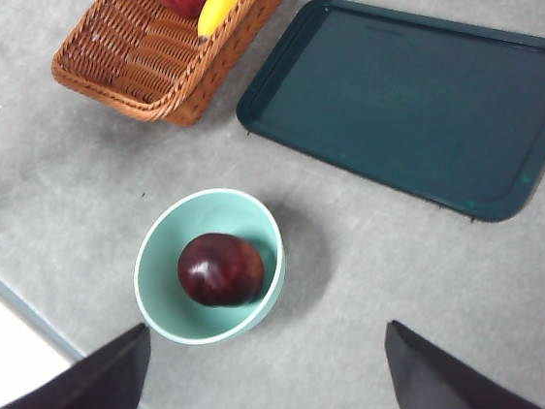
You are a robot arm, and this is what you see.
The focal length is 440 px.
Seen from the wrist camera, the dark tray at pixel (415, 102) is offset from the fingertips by 0.124 m right.
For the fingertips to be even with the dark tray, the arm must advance 0.279 m.
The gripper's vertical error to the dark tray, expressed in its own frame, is 0.040 m up.
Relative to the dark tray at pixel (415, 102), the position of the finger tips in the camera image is lower.
